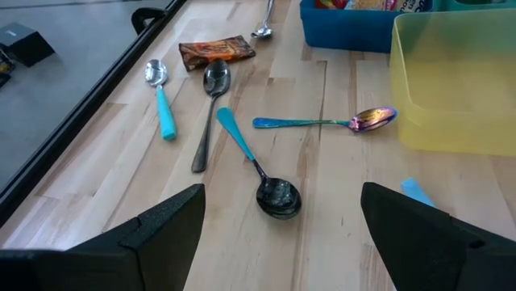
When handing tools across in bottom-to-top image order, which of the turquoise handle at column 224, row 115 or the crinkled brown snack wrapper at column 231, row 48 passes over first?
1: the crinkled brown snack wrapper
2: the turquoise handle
2
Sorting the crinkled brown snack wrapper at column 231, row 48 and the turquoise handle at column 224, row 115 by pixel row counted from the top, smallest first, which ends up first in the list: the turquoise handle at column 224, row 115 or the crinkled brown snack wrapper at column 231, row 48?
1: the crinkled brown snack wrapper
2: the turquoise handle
1
